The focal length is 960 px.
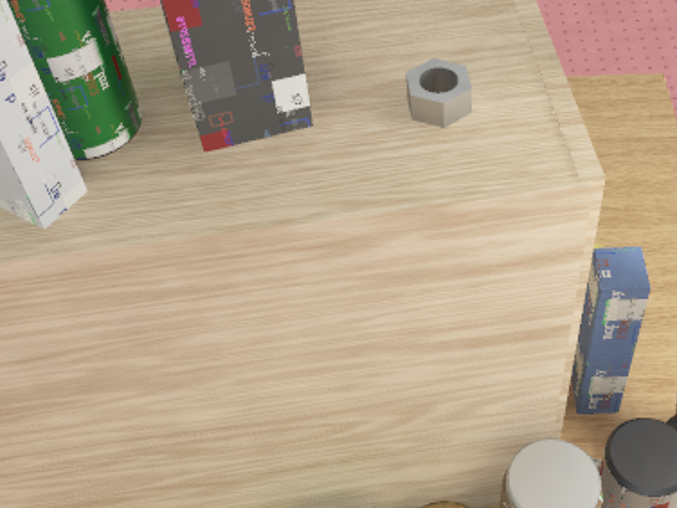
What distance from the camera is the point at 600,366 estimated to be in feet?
2.810

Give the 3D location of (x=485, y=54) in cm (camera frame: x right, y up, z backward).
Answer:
(10.1, 13.4, -64.5)

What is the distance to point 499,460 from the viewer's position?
803 millimetres

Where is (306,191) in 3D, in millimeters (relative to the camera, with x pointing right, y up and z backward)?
(-17, 37, -575)

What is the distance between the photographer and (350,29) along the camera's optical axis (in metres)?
0.675

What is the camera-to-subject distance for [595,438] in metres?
0.903

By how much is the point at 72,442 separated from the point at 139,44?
0.286m

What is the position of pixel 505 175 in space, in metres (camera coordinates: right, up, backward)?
(0.101, 0.047, -0.570)

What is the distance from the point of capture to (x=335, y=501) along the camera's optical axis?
825 millimetres

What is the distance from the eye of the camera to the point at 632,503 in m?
0.764

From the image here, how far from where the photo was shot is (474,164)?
57.8cm

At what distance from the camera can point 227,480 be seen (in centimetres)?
77.5

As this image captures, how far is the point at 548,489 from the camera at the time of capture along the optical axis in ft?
2.391
